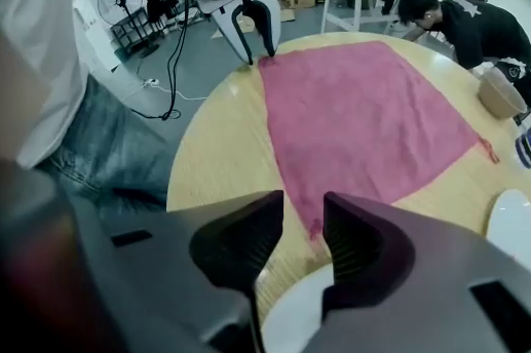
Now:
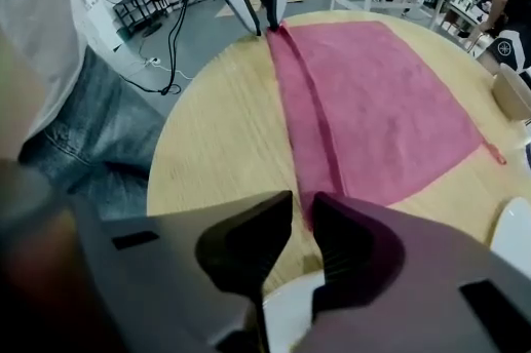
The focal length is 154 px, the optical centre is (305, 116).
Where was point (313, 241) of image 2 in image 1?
[320, 241]
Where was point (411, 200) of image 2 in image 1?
[407, 200]
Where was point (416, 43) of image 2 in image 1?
[403, 57]
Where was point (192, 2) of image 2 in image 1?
[188, 24]
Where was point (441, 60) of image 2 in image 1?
[428, 70]
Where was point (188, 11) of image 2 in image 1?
[186, 36]
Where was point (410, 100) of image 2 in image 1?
[400, 112]
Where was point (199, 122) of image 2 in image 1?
[210, 144]
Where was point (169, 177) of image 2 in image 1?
[185, 196]
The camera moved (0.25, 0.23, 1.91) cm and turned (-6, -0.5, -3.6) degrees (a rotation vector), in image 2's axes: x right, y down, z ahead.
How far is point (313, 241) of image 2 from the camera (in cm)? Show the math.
Same point in image 1: (320, 241)
Lens distortion: too large to triangulate
Estimated depth ≈ 9.3 cm
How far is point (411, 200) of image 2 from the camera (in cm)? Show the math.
Same point in image 1: (407, 200)
Lens distortion: too large to triangulate
Estimated depth ≈ 10.5 cm
